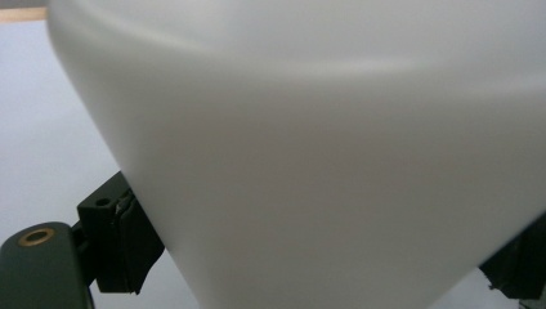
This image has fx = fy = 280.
1. whats closer to the camera point (x=0, y=104) or point (x=50, y=50)
a. point (x=0, y=104) b. point (x=50, y=50)
a.
2. What's the depth to point (x=30, y=44)?
a. 0.276 meters b. 0.158 meters
a.
3. Find the depth of point (x=47, y=155).
a. 0.132 meters b. 0.187 meters c. 0.093 meters d. 0.066 meters
b.
4. Could you tell me how far apart point (x=0, y=104) and point (x=47, y=155) really are?
a. 0.048 meters b. 0.100 meters c. 0.069 meters
c.
5. Checking: how far is point (x=50, y=90) from my camera right now?
a. 0.144 meters b. 0.233 meters
b.
6. Depth reading at point (x=89, y=134)?
a. 0.427 meters b. 0.101 meters c. 0.049 meters d. 0.208 meters
d.
7. Distance between point (x=70, y=184) and point (x=50, y=50) please
a. 0.094 meters b. 0.183 meters
b.
8. Along the viewing direction, how far away is point (x=70, y=184)?
a. 0.175 meters b. 0.080 meters c. 0.037 meters
a.
